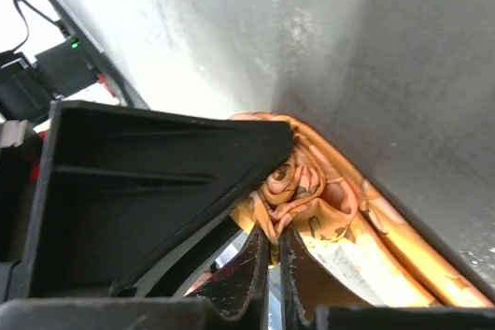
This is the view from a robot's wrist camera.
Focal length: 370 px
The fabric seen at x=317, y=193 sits 1 inch from the gripper's fingertips.
